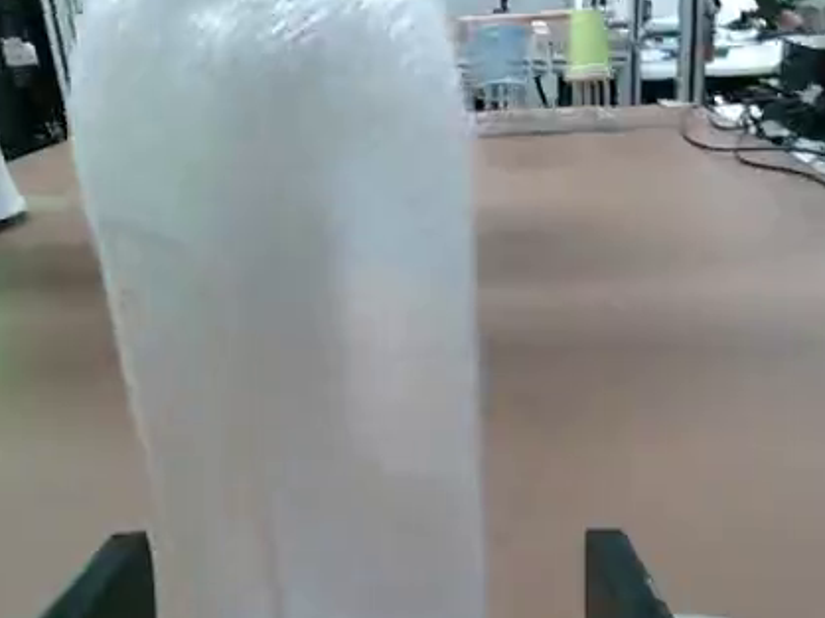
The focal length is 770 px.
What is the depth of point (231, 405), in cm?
16.4
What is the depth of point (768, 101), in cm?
115.3
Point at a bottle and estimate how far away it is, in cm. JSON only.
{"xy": [271, 129], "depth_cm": 14.4}
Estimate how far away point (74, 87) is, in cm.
15.4
